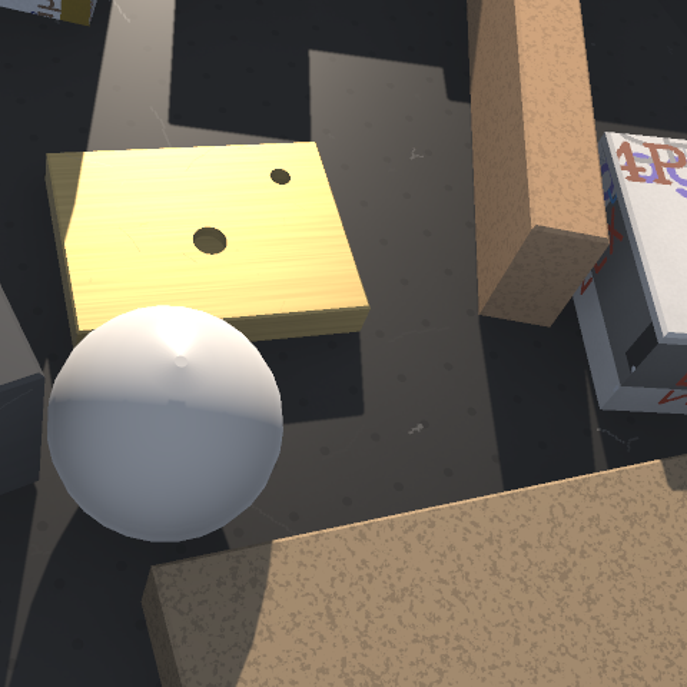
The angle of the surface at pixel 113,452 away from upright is 40 deg.
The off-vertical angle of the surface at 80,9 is 0 deg.
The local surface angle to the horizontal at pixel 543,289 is 90 deg.
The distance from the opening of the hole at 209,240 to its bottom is 0.3 centimetres.
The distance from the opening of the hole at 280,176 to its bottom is 0.4 centimetres.
